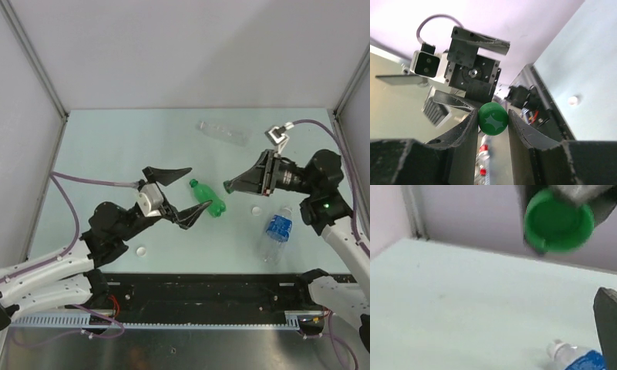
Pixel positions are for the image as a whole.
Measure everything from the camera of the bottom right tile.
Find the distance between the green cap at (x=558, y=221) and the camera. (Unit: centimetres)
19.2
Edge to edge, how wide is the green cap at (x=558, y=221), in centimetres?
3.2
